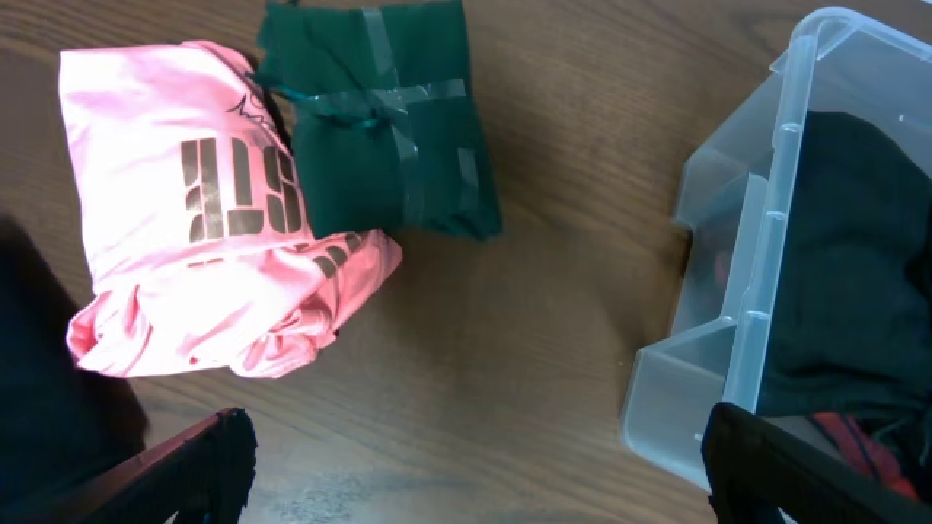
Along the tool axis, the dark green garment located at (849, 350) sits beyond the tool tip by 14.6 centimetres.
In tool coordinates, the vertical delta from the gripper's pointing axis to the container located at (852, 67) is 5.5 centimetres up.
The lateral move that lines the hand up with the pink garment located at (224, 291) is 13.6 centimetres left.
In the pointing direction, the distance still to close between the jaws and the pink garment located at (224, 291) is 15.6 centimetres.
To be in line with the container, the fingertips should slide 22.2 centimetres right.
The left-right offset of the dark green garment located at (849, 350) with respect to the end effector is 21.6 centimetres right.
